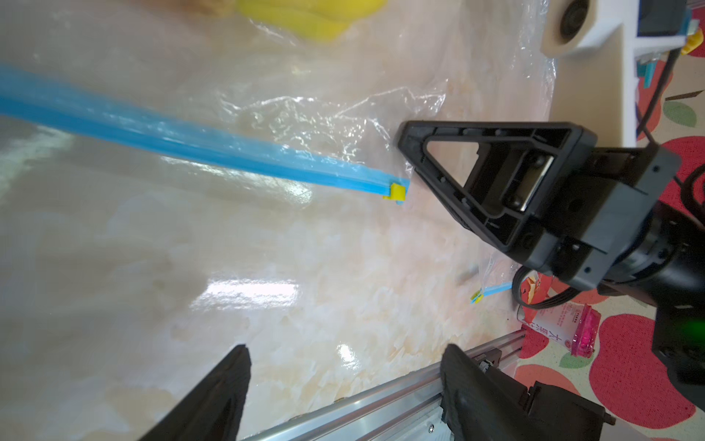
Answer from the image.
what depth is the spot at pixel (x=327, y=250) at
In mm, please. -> It's about 161 mm away.
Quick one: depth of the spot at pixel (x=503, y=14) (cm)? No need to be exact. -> About 25 cm from the camera.
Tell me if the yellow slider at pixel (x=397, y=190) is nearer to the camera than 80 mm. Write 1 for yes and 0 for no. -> 0
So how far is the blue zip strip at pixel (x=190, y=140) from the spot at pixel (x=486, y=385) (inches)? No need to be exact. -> roughly 5 in
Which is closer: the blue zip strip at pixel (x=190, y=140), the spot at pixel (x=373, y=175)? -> I'd say the blue zip strip at pixel (x=190, y=140).
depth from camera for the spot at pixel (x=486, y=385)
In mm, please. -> Roughly 72 mm from the viewpoint.
